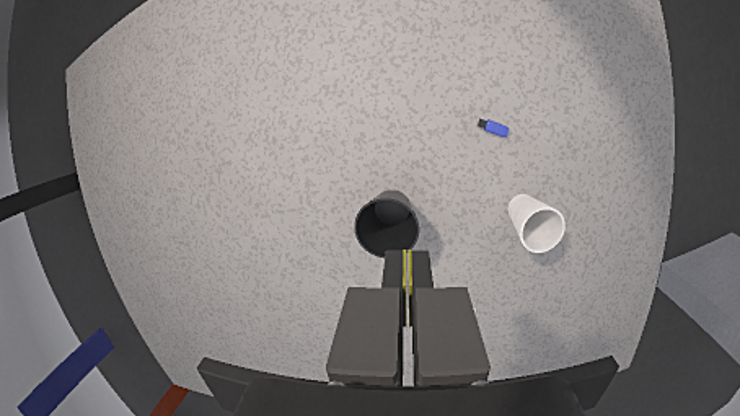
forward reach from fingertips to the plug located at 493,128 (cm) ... 29.9
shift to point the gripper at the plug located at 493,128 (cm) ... 12.3 right, 4.0 up
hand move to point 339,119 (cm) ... 10.0 left, 5.1 up, 31.7 forward
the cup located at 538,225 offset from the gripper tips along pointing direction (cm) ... 26.3
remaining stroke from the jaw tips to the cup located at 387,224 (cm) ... 30.7
